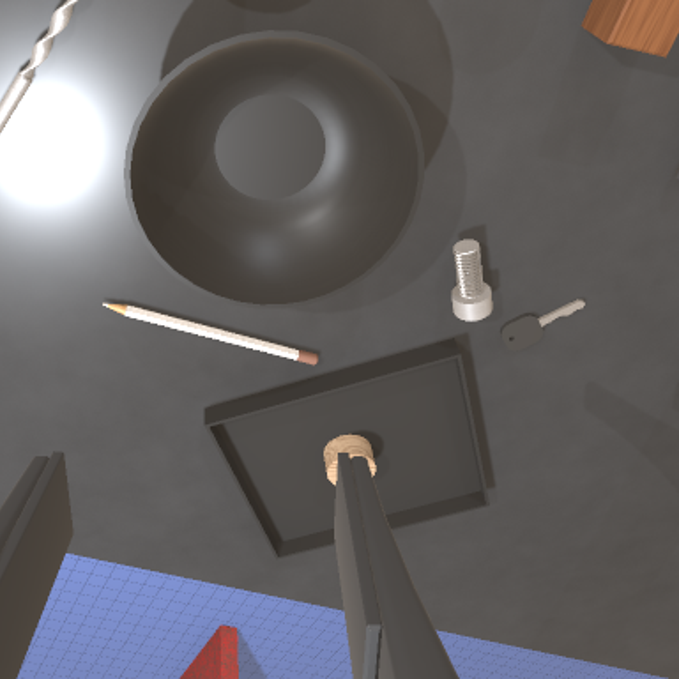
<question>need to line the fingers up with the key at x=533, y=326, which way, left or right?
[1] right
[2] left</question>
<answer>[1] right</answer>
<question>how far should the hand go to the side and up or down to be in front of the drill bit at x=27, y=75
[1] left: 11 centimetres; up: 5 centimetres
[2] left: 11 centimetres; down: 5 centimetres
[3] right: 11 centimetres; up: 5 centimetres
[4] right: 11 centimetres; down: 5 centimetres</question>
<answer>[1] left: 11 centimetres; up: 5 centimetres</answer>
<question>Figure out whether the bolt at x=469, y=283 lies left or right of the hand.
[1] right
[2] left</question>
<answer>[1] right</answer>
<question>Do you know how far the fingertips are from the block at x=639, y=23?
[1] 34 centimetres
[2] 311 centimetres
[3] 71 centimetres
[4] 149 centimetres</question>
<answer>[1] 34 centimetres</answer>
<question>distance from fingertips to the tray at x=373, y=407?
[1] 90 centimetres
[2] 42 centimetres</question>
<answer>[2] 42 centimetres</answer>
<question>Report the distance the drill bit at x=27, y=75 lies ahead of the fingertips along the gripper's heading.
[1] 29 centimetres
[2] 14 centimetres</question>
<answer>[1] 29 centimetres</answer>
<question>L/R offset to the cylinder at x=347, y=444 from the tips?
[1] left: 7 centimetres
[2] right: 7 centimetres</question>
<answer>[2] right: 7 centimetres</answer>
